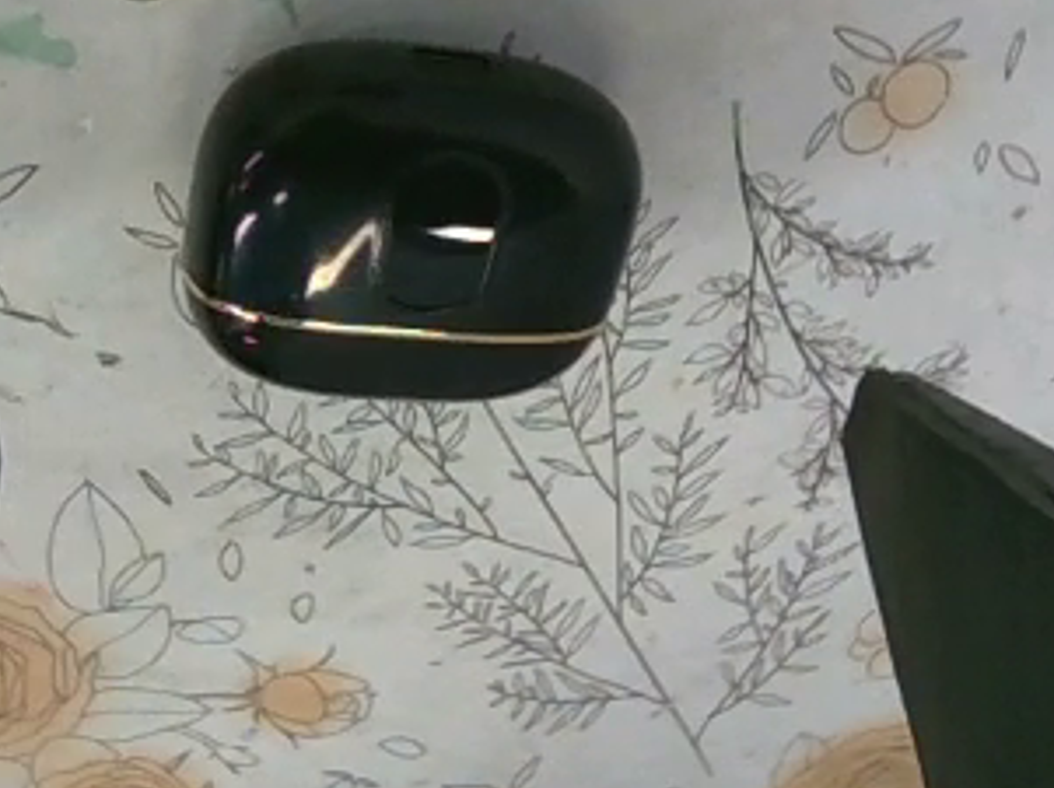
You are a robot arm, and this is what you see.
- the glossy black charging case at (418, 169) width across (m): 0.052
